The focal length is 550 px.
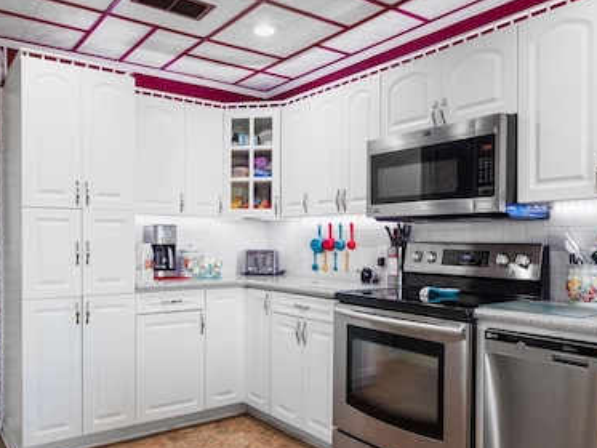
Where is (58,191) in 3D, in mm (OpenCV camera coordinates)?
(-1360, -184, 3031)

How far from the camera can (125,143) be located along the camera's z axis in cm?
333

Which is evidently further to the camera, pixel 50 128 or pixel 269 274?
pixel 269 274

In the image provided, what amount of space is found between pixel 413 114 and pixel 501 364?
4.76 feet

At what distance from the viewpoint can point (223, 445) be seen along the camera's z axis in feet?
10.5

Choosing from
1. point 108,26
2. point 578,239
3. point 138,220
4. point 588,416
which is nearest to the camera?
point 588,416

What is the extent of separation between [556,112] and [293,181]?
1.84 meters

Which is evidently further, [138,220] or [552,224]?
[138,220]

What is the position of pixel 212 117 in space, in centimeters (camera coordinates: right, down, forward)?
(-64, -78, 405)

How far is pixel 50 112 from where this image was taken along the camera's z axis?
3.03m

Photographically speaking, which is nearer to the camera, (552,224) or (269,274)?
(552,224)

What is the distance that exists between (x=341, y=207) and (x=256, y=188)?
2.93 ft

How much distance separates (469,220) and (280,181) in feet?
4.86

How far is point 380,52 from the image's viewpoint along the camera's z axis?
3743mm

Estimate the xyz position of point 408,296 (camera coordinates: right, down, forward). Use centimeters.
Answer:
(54, 36, 274)

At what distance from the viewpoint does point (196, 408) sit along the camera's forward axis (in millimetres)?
3533

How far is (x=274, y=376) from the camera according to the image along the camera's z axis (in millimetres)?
3474

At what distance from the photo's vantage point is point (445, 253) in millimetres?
3043

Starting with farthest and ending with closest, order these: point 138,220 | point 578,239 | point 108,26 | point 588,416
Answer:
point 138,220 > point 108,26 > point 578,239 > point 588,416

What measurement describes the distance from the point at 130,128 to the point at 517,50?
7.11 feet

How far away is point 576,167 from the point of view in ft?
7.84

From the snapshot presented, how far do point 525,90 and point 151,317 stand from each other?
2400 mm

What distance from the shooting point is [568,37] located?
244 centimetres
